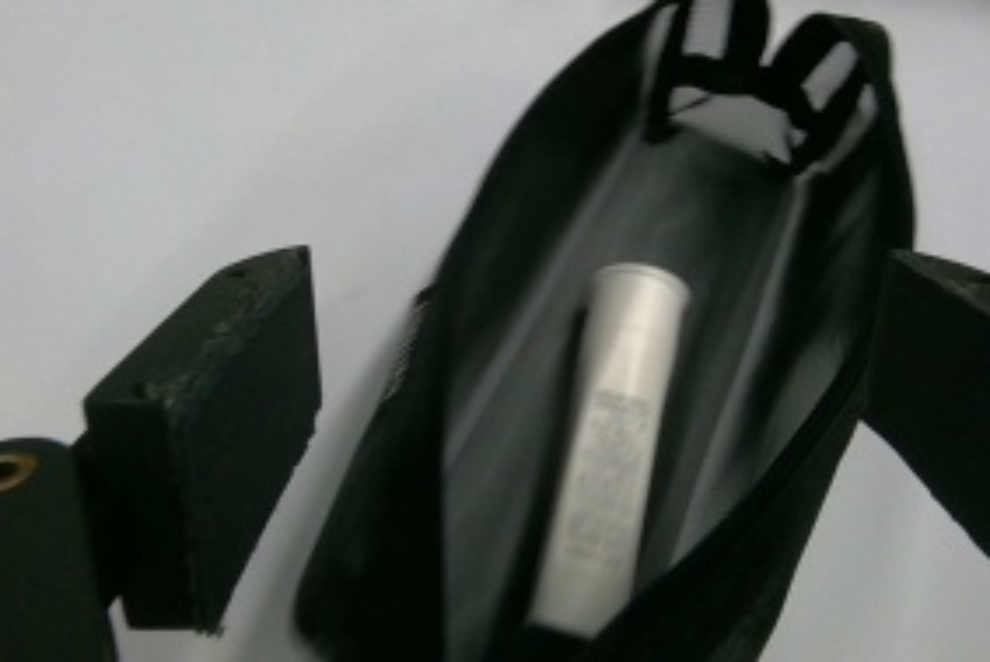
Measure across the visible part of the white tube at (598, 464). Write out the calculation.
Physical size ≈ 2.1 cm
Endpoints: (565, 457), (647, 475)
Size in pixels = sqrt((647 - 565)^2 + (475 - 457)^2) = 84 px
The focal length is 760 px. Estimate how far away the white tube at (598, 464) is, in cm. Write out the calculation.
Distance from the camera = focal length * physical size / size in pixels = 760 * 2.1 / 84 = 19.0 cm
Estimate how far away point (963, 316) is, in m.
0.081
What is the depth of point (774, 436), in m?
0.200
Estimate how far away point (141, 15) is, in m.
0.273
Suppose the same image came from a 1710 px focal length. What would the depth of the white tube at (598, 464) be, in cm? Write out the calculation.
Distance from the camera = focal length * physical size / size in pixels = 1710 * 2.1 / 84 = 42.8 cm
